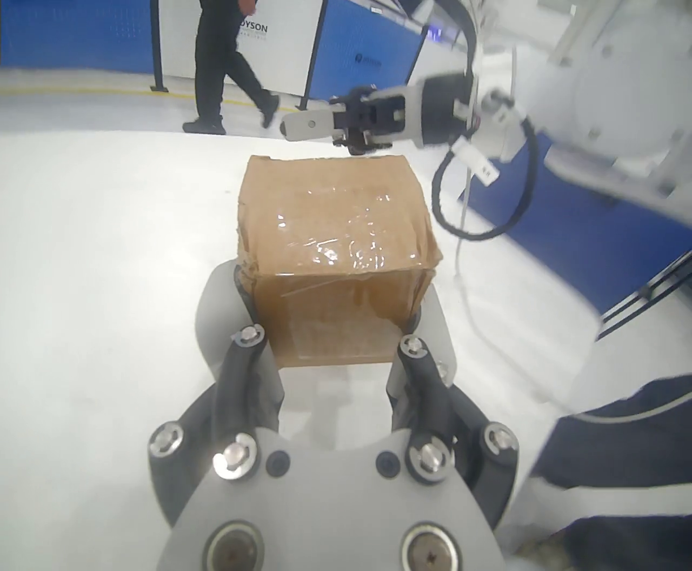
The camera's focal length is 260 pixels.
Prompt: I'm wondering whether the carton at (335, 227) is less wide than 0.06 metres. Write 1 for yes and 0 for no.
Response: 0

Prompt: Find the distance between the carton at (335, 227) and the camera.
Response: 99 millimetres

